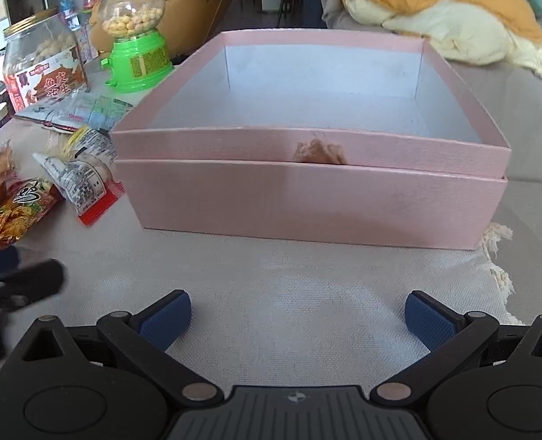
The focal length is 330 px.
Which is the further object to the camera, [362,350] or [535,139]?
[535,139]

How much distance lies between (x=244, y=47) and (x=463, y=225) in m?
0.249

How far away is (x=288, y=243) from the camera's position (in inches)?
6.87

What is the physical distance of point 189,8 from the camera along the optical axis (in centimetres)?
122.7

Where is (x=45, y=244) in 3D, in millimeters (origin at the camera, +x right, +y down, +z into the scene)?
(-153, 17, 185)

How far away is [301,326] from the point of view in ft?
0.460

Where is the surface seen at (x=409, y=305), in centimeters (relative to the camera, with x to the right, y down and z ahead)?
(5.9, 3.7, 13.0)

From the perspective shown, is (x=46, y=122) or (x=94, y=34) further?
(x=94, y=34)

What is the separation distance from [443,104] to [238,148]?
0.161 meters

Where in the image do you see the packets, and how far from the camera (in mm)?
(26, 200), 188 mm

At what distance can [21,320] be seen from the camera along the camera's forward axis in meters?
0.143

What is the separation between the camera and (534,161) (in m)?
0.362

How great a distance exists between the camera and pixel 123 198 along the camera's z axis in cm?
21.4

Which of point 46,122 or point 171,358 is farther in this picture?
point 46,122

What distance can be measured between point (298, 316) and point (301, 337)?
0.011 m

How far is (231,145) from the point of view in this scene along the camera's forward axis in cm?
14.0

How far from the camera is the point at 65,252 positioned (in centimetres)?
18.0

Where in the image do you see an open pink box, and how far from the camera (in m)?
(310, 193), 0.150 m

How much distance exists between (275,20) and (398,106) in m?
3.095
